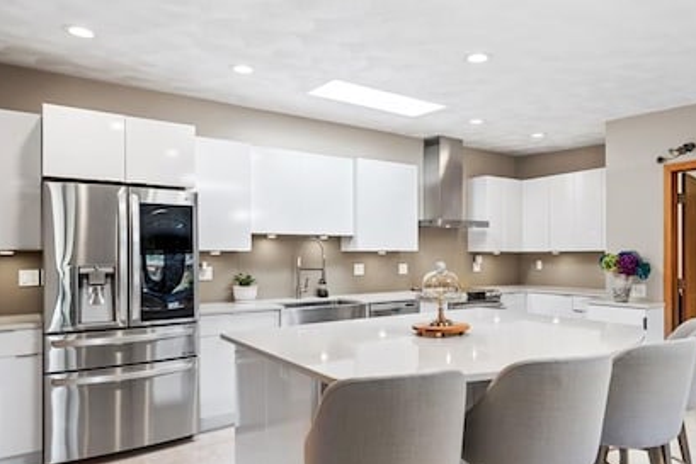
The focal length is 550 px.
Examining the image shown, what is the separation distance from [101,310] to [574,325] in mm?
2889

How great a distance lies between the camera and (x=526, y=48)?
3333 mm

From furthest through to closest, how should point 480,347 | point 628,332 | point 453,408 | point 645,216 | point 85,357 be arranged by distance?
1. point 645,216
2. point 85,357
3. point 628,332
4. point 480,347
5. point 453,408

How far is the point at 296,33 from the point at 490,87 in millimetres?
1627

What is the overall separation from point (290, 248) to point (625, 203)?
3083 mm

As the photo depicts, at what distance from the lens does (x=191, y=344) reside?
386 cm

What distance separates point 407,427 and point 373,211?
3694 mm

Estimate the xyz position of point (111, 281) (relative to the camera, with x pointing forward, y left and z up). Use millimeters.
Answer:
(3602, 1489, -321)

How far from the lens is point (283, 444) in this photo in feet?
7.52

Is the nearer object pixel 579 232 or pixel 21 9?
pixel 21 9

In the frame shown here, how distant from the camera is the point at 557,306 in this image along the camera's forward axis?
5.54 m

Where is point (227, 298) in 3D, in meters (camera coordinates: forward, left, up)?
(4.68, 1.00, -0.57)

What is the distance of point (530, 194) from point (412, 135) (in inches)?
65.3

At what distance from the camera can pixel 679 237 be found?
14.9 feet

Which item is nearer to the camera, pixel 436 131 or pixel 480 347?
pixel 480 347

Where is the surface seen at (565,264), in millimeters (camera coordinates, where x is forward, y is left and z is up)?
(6401, -2628, -392)

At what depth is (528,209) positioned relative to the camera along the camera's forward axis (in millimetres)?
6362

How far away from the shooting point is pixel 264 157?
4606 millimetres

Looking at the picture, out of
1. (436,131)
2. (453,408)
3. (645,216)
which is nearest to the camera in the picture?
(453,408)

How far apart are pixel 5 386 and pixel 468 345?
9.01 ft

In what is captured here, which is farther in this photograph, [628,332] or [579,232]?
[579,232]

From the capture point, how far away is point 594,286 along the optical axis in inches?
239

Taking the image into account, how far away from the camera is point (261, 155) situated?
4.59m
